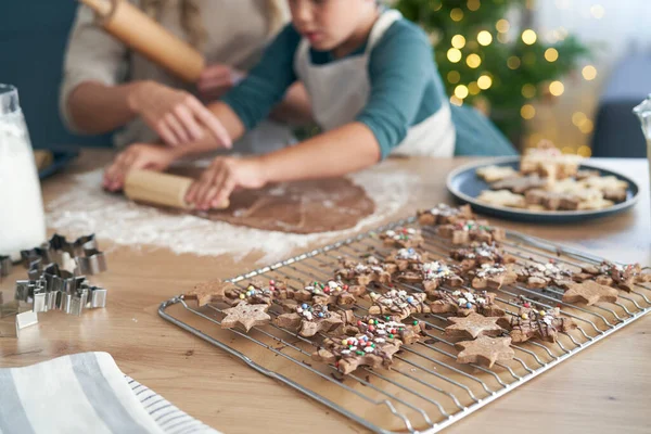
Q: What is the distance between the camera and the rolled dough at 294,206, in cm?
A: 144.1 cm.
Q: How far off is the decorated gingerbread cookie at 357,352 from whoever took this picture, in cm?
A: 101.4 cm.
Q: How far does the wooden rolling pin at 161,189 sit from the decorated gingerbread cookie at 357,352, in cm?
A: 53.6 cm.
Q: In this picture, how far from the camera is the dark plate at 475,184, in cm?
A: 148.2 cm.
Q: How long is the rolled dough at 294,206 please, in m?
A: 0.281 m.
